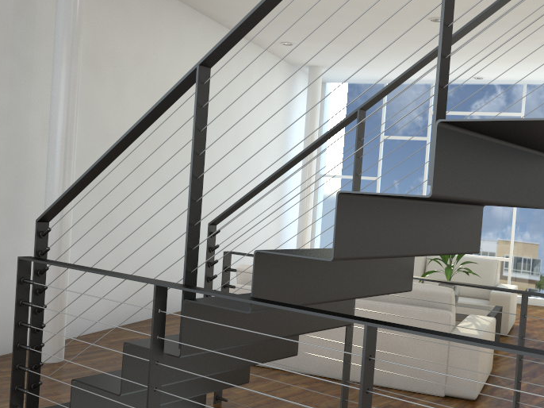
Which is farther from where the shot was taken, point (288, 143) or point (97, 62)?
point (288, 143)

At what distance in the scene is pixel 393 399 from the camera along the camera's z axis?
3.50m

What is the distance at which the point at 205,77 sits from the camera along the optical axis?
2015mm

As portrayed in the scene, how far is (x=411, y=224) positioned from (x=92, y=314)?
312 cm

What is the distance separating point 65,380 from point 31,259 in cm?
131

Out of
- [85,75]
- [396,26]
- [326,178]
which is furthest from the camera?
[326,178]

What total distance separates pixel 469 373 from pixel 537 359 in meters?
1.44

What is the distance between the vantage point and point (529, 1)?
15.5ft

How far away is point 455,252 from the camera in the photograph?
7.38 ft

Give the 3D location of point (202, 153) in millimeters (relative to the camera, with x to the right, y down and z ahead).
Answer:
(-198, -144, 2020)

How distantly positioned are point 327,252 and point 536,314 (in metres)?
5.64

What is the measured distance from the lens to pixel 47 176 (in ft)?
12.4

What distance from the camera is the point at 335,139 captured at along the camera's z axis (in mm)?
8547

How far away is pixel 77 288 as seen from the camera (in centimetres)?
445

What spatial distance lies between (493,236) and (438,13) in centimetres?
343

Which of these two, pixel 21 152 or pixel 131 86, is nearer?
pixel 21 152

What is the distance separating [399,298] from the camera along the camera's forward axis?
3.77m

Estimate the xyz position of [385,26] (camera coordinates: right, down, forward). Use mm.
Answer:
(910, -1424, 5688)

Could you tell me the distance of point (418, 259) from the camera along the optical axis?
6.39m

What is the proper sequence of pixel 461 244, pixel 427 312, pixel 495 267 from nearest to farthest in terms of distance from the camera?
pixel 461 244
pixel 427 312
pixel 495 267

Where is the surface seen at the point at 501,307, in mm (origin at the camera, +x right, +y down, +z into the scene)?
(1683, 759, 5115)

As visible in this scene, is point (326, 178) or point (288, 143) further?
point (326, 178)

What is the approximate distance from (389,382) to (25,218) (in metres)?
2.21
